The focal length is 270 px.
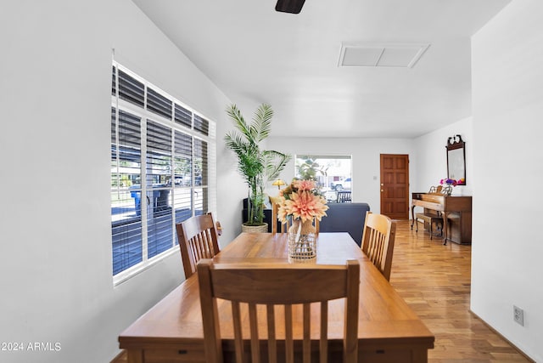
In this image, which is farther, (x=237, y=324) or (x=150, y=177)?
(x=150, y=177)

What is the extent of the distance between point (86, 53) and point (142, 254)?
1389mm

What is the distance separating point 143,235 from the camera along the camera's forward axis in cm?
211

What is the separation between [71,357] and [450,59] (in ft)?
12.3

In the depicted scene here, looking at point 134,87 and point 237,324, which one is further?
point 134,87

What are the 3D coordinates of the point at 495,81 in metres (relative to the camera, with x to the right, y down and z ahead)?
(1.65, -0.74, 2.01)

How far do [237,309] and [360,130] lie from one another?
22.2 feet

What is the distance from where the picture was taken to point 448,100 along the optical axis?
13.9ft

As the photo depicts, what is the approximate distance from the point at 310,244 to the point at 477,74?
2.09 metres

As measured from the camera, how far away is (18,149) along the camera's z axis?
111 centimetres

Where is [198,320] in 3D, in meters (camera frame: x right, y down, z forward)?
(-0.22, 0.42, 0.84)

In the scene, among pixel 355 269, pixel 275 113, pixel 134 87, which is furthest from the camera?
pixel 275 113

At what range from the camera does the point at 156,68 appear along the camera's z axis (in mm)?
2197

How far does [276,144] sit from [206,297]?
7.58m

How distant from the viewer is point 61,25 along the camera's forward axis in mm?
1321

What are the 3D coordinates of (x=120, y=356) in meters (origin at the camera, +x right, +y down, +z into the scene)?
(-0.94, 1.09, 1.71)

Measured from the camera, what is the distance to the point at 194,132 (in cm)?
308

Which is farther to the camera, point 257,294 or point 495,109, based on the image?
point 495,109

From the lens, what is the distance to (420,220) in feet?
20.5

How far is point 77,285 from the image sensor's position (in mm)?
1406

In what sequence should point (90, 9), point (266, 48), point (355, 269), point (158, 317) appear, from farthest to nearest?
point (266, 48), point (90, 9), point (158, 317), point (355, 269)

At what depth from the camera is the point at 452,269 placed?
340 cm

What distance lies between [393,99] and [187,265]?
13.1ft
